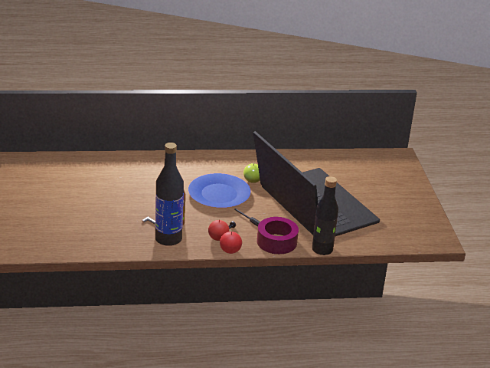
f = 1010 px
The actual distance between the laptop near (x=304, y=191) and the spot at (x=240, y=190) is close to 0.3 m.
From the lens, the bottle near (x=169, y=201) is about 2.7 m away.
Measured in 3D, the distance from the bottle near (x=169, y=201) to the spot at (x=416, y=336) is 1.3 m.
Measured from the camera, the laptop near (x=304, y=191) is 2.8 m away.
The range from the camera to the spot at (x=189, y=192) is 3.0 m.
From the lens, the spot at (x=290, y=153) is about 3.3 m away.
